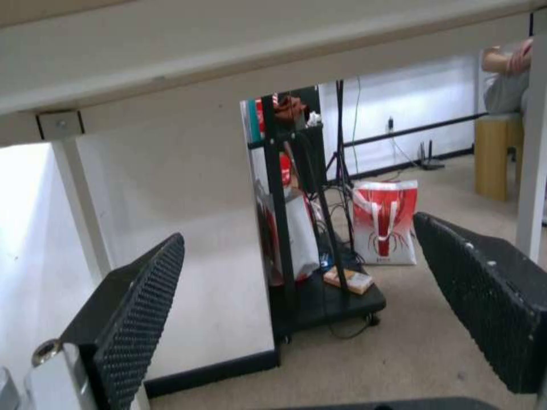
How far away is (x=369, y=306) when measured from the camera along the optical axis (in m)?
1.003

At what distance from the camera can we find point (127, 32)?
0.716 ft

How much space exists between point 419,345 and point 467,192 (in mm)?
1542

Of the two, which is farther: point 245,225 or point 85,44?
point 245,225

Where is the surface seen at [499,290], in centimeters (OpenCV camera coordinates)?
(5.8, 1.5, 7.2)

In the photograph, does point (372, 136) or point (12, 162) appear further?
point (372, 136)

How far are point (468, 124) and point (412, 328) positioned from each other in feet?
9.066

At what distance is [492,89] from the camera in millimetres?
1779

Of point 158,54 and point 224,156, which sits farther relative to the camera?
point 224,156

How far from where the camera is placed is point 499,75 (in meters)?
1.710

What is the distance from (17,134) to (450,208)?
6.991 ft

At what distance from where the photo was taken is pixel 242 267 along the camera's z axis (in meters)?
0.873

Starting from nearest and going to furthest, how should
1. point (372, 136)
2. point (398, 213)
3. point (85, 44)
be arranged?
point (85, 44)
point (398, 213)
point (372, 136)

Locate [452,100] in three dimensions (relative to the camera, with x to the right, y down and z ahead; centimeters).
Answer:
(188.8, -90.5, 294.7)

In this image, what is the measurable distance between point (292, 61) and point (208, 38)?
441mm

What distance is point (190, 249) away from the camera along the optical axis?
2.759 ft

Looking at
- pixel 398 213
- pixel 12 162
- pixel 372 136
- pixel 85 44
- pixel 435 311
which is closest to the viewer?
pixel 85 44

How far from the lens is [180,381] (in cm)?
92.5

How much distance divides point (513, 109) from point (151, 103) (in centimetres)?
206.6

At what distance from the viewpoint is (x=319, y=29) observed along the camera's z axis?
23.0 centimetres

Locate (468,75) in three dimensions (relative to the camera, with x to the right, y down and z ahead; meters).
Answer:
(2.038, -1.097, 2.912)

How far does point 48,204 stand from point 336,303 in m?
0.961

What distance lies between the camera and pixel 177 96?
647 millimetres
